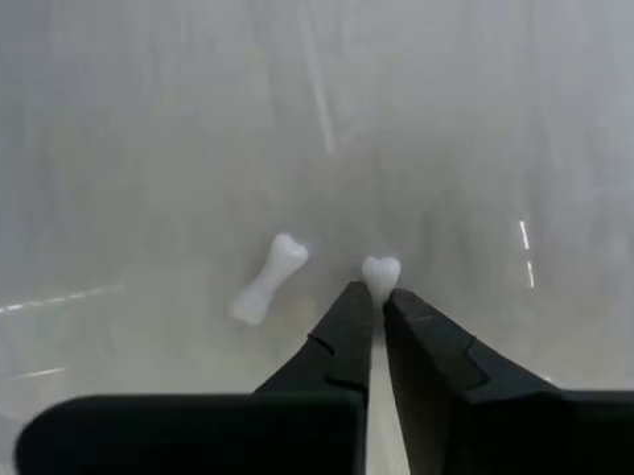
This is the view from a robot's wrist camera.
pixel 322,56 depth beyond pixel 423,446 ... 22 millimetres
the small white bone at pixel 381,275 to pixel 322,56 dist ... 52 millimetres
the small white bone at pixel 381,275 depth estimate ... 101 millimetres
Euclidean distance pixel 147,257 to pixel 568,176 ... 103 millimetres
straight-line distance pixel 219,197 to pixel 305,176 ... 22 millimetres
